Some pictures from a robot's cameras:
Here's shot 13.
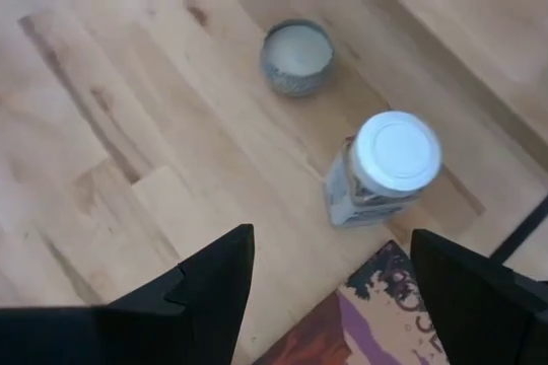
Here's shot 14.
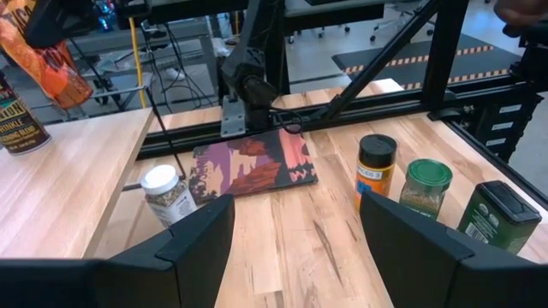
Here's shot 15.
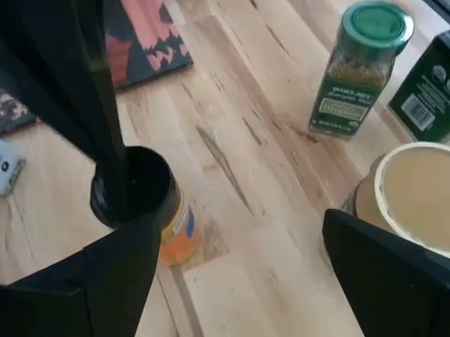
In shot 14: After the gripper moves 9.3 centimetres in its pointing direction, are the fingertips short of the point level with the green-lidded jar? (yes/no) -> yes
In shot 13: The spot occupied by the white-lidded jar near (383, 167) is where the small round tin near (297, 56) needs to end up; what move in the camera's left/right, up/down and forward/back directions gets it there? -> right by 4.6 centimetres, down by 9.6 centimetres, back by 10.4 centimetres
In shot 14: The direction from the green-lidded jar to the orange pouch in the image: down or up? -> up
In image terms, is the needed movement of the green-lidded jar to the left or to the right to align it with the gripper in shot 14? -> left
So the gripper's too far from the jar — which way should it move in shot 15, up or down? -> up
